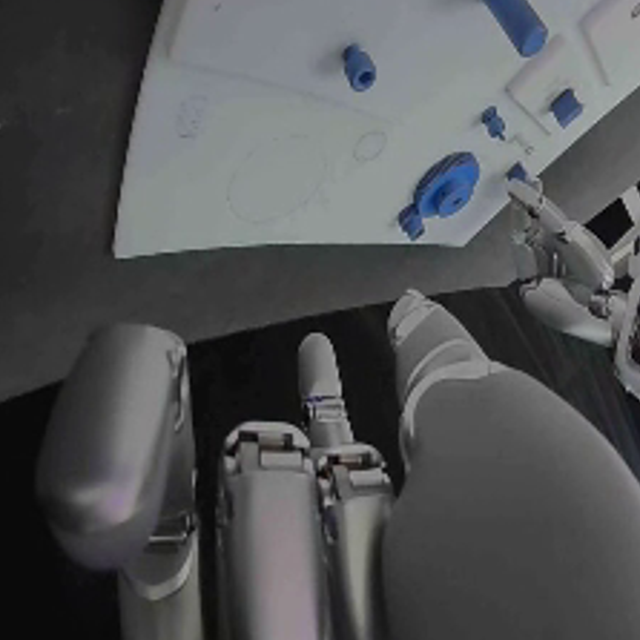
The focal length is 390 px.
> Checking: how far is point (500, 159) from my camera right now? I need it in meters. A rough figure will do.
Maybe 0.32 meters.
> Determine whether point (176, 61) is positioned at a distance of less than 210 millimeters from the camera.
Yes
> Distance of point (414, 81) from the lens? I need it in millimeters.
About 195 millimeters.
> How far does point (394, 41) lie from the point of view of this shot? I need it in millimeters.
That's 167 millimeters.
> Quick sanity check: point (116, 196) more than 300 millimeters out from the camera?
No
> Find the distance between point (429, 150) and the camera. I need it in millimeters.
276 millimeters, roughly.
